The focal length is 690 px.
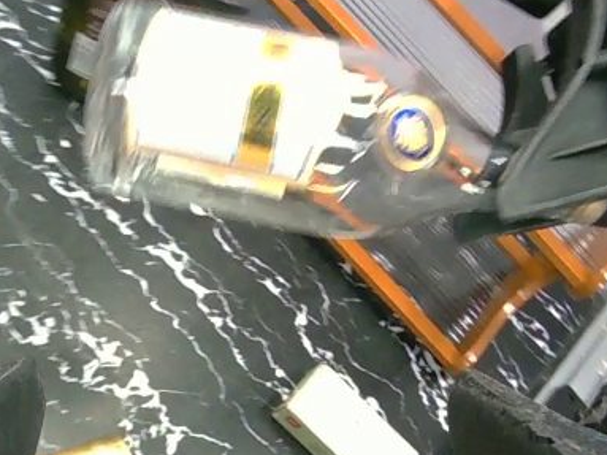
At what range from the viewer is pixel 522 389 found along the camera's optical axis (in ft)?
2.289

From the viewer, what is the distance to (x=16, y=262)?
51.6 cm

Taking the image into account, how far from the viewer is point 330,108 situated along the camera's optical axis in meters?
0.297

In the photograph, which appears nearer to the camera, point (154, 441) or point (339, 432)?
point (154, 441)

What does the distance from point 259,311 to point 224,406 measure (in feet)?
0.306

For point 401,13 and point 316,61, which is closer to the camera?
point 316,61

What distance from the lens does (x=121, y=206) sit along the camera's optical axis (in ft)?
1.904

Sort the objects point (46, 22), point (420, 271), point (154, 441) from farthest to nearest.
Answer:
1. point (420, 271)
2. point (46, 22)
3. point (154, 441)

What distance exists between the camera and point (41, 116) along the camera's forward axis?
1.922ft

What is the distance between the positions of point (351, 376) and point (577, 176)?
331 mm

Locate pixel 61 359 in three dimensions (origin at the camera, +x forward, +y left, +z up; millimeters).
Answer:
(497, 183, -99)

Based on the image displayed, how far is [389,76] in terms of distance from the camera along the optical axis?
0.312m

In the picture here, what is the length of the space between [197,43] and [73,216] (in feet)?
1.027

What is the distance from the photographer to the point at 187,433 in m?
0.515

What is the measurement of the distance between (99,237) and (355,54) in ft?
1.061

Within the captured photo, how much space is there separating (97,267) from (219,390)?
14.1cm

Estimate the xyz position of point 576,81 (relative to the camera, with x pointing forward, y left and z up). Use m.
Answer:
(0.330, -0.124, 0.066)

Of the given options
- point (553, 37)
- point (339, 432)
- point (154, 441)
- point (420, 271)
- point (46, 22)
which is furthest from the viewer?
point (420, 271)

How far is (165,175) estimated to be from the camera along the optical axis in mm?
293

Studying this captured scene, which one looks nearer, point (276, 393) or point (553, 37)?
point (553, 37)

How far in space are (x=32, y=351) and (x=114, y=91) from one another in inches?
11.47

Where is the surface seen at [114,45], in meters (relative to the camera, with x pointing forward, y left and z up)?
(0.272, 0.075, 0.071)

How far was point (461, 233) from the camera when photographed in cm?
35.9
